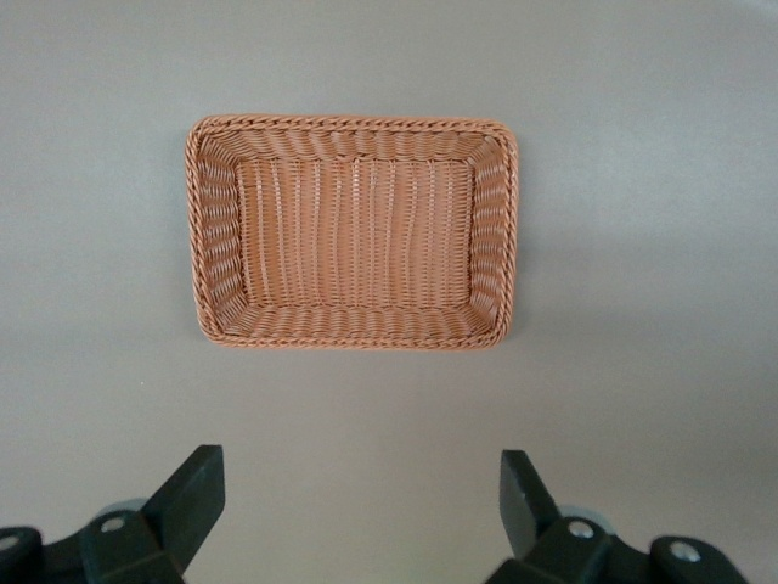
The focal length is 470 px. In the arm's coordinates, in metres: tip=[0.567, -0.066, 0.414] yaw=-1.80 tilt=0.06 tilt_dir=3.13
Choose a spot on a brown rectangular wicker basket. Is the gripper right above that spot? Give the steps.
Brown rectangular wicker basket: at (353, 128)
Going straight down, the gripper lands at: (379, 298)
Offset right in the image ≈ -0.023 m
Offset up in the image ≈ 0.187 m
Image right, in the arm's axes = (cos(yaw), sin(yaw)) = (cos(-1.80), sin(-1.80)) = (-0.227, -0.974)
Image up, in the arm's axes = (-sin(yaw), cos(yaw)) = (0.974, -0.227)
Move = offset right * image right + offset up * image up = -0.023 * (-0.227, -0.974) + 0.187 * (0.974, -0.227) = (0.187, -0.020) m
New position = tip + move = (0.567, -0.066) + (0.187, -0.020) = (0.754, -0.086) m
Length of the move = sqrt(0.187^2 + (-0.020)^2) = 0.188 m
Lined up (within 0.02 m)? 0.188 >= 0.02, so no
